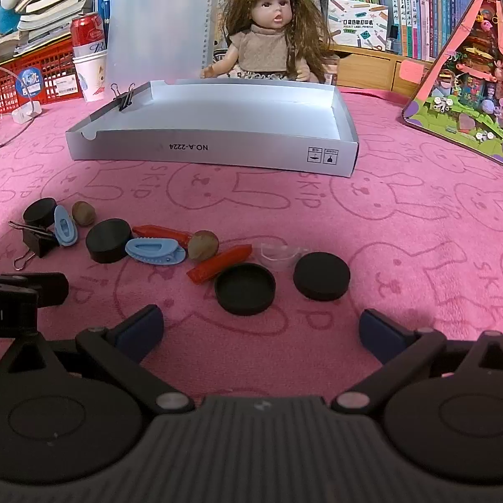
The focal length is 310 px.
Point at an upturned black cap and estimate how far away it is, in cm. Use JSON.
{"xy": [245, 289], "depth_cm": 17.3}
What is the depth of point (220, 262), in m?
0.181
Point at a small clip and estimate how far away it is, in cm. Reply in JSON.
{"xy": [124, 95], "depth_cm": 37.7}
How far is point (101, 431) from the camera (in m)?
0.043
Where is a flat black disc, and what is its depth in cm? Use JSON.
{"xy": [321, 276], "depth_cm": 17.7}
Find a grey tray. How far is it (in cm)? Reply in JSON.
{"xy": [221, 114], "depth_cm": 39.1}
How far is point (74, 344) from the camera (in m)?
0.078
